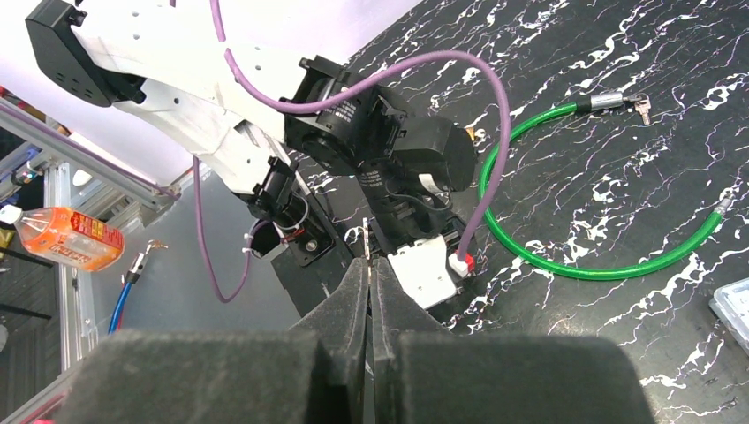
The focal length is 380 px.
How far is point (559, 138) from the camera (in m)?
0.563
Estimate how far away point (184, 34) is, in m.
0.310
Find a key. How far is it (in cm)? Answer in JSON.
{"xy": [640, 99], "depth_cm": 54.4}
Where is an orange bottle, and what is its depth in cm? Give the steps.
Position in the image: (64, 236)
Edges: (50, 260), (69, 208)
Size in pixels = sqrt((69 - 50)^2 + (260 - 208)^2) = 55 px
True size ≈ 10.5 cm
Depth = focal length * true size / size in pixels = 380 * 10.5 / 55 = 72.5 cm
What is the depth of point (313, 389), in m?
0.038
